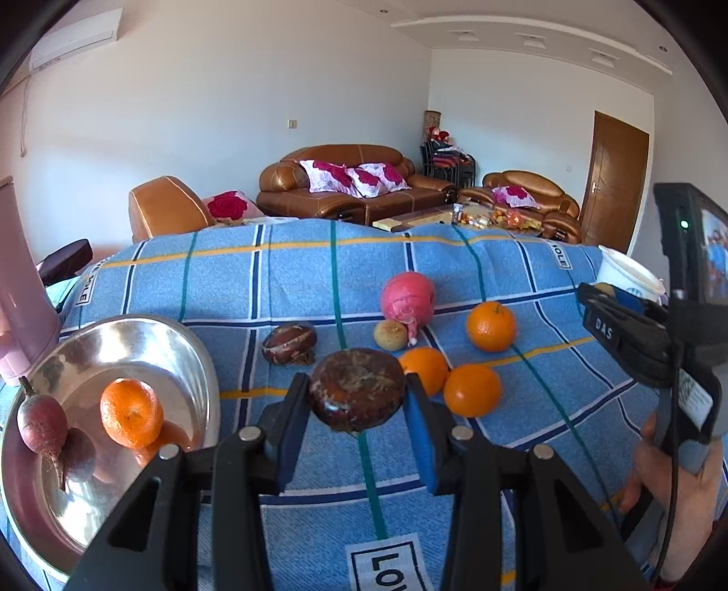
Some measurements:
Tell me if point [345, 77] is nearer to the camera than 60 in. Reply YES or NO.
NO
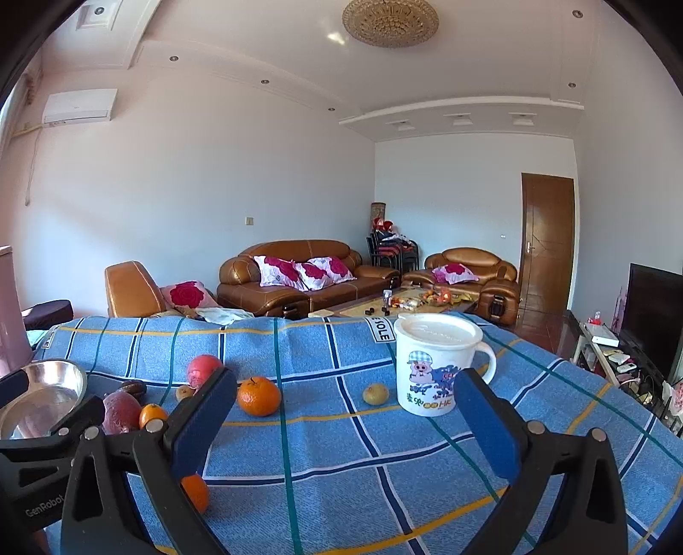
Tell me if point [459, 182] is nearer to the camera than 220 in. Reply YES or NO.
YES
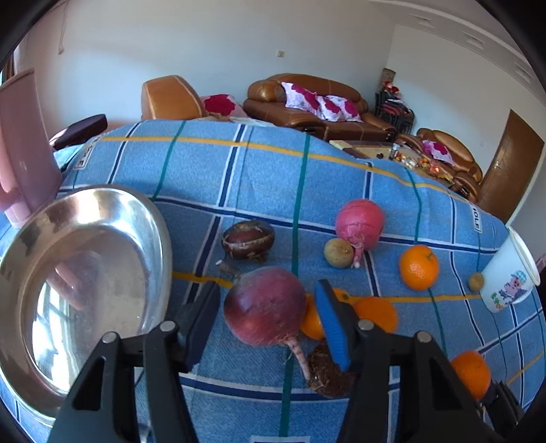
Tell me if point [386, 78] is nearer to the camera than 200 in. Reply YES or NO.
YES
